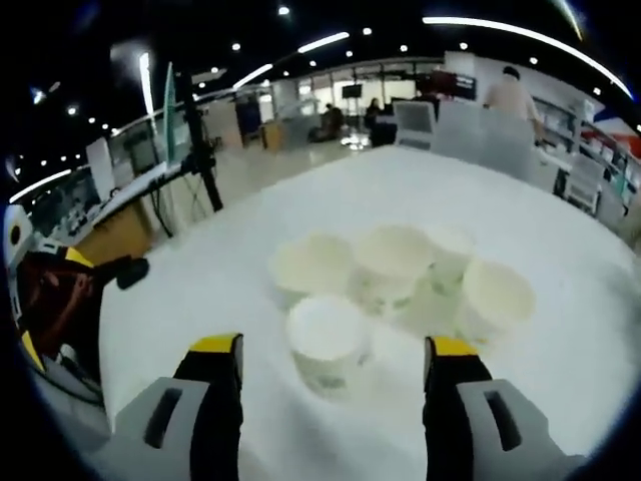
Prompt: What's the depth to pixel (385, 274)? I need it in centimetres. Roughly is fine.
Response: Around 17 centimetres.

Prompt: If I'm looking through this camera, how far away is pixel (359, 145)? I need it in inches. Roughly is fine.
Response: Roughly 177 inches.

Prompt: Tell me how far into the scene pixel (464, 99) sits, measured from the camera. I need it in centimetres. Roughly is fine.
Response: Maybe 185 centimetres.

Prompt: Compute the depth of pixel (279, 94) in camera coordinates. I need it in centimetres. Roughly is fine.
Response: Depth: 448 centimetres.

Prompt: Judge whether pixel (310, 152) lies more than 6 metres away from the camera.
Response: no

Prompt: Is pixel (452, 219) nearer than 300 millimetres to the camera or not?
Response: no

